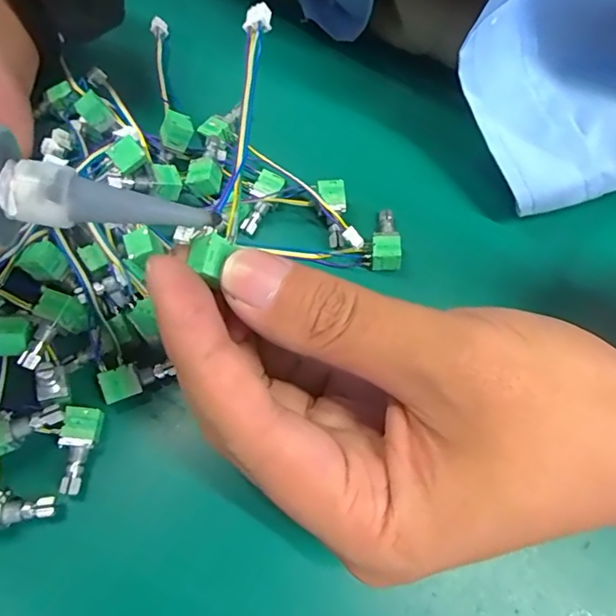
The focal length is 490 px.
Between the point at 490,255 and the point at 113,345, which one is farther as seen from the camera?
the point at 490,255

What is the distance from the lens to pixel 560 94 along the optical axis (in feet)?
0.658

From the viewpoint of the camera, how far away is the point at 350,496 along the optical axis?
114mm

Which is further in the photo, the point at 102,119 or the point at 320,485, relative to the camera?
the point at 102,119

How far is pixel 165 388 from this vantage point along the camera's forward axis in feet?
0.612

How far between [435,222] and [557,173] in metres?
0.052

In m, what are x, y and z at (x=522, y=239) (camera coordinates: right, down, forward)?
(0.096, -0.031, 0.219)

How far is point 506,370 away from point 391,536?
0.154 feet

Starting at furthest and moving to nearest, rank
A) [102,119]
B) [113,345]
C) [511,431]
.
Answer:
[102,119], [113,345], [511,431]

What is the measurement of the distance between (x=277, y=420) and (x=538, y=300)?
0.142m

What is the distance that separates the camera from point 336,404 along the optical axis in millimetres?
154

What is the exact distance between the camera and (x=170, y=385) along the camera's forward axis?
187 millimetres

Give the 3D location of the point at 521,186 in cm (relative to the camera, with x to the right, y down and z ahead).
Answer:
(8.8, -5.0, 20.2)

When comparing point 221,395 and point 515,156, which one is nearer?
point 221,395

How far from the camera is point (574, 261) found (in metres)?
0.213

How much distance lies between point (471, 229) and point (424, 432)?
0.424 ft

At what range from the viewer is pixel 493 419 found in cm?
11.3

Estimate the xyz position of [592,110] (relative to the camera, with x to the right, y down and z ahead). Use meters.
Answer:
(0.115, -0.080, 0.198)

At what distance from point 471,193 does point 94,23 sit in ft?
0.581

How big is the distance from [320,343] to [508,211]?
0.469 ft

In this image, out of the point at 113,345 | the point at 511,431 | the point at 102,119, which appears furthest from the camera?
the point at 102,119

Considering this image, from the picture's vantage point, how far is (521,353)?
0.116 meters

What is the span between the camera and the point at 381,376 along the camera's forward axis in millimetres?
122
